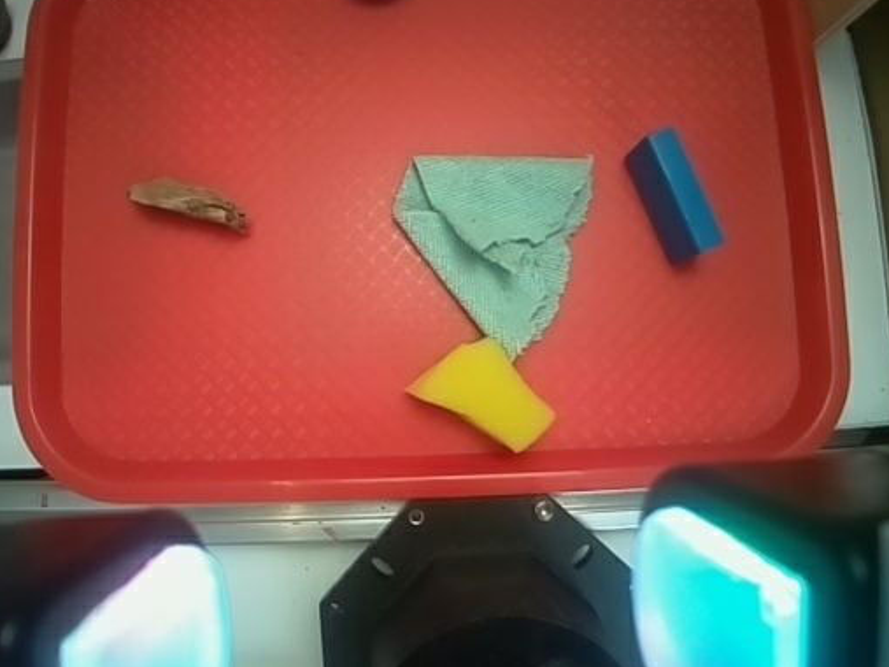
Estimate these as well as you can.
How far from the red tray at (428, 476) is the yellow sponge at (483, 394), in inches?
1.9 in.
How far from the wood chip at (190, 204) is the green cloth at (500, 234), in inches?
5.7 in.
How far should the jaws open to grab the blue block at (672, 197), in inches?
1.1 in.
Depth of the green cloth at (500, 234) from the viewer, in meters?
0.275 m.
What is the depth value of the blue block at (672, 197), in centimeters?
26.6 cm.
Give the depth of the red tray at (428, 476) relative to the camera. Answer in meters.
0.271 m.
